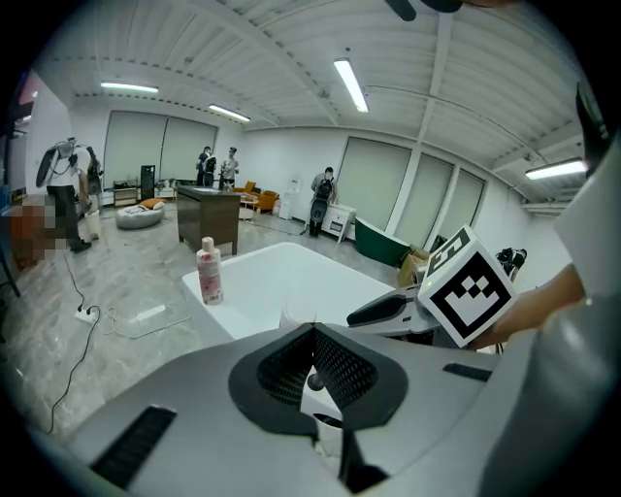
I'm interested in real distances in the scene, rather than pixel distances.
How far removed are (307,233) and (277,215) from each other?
1.434 metres

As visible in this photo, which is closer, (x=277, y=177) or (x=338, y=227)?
(x=338, y=227)

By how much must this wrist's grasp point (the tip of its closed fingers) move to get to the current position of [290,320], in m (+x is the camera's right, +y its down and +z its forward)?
(-0.038, 0.054, 0.098)

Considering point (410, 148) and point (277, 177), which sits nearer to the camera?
point (410, 148)

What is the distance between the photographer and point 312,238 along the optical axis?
3274mm

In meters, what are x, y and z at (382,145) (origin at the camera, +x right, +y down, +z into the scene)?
(1.718, -2.486, 2.837)

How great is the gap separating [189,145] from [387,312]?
603.6 centimetres

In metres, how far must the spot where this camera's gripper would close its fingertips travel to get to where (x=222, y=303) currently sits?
0.445

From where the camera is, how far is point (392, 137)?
263.9cm

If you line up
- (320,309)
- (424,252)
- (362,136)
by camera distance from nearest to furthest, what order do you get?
(320,309) < (424,252) < (362,136)

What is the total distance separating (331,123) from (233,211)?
11.005ft

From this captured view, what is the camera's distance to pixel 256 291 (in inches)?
31.56

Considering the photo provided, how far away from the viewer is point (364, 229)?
289.8cm

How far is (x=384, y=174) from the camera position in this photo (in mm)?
3012

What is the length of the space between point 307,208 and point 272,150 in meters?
2.251

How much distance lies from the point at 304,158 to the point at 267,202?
5.393ft

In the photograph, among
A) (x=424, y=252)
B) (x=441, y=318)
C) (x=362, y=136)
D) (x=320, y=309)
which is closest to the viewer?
(x=441, y=318)

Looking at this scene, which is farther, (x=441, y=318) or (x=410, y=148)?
(x=410, y=148)

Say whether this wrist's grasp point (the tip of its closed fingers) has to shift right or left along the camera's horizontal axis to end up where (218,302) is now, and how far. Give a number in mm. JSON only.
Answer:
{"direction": "left", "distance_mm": 302}

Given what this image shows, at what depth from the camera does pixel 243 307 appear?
719mm

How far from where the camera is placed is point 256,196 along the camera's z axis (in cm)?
424.2

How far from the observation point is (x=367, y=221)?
3.491m

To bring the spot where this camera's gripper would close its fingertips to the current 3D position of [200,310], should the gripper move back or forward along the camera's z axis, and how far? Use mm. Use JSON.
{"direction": "forward", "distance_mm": 313}

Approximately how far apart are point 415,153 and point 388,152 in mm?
624

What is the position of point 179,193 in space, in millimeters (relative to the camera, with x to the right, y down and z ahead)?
(-1612, -693, 1384)

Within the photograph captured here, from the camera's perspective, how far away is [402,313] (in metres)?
0.145

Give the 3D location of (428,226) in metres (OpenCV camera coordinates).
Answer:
(2.731, -0.538, 2.841)
